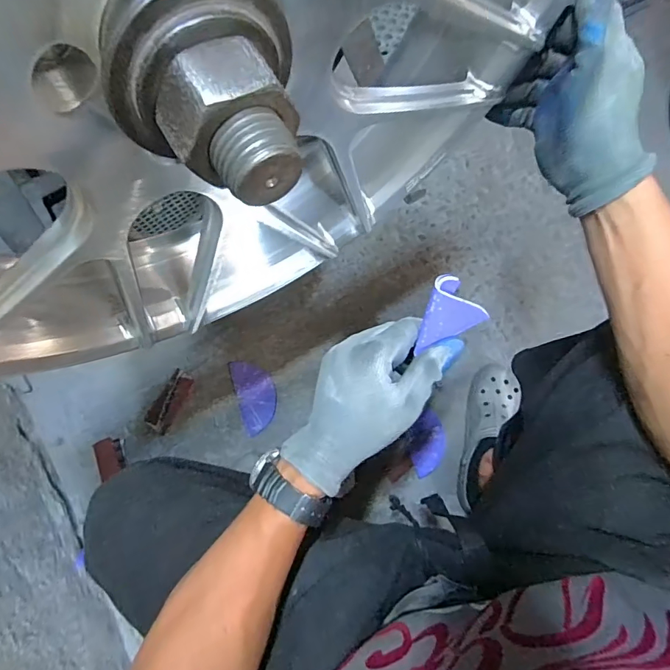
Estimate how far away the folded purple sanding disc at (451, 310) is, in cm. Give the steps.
Edge pixels: (413, 354), (487, 312)
Actual size ≈ 6.8 cm
Apparent size = √((487 - 413)² + (354 - 312)²) = 85 px
Focal length ≈ 440 px
Distance from the camera = focal length × actual size / apparent size = 440 × 6.8 / 85 = 35.2 cm
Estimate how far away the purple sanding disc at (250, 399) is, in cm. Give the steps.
Edge pixels: (235, 361), (255, 436)
Actual size ≈ 15.1 cm
Apparent size = √((255 - 235)² + (436 - 361)²) = 78 px
Distance from the camera = focal length × actual size / apparent size = 440 × 15.1 / 78 = 85.2 cm
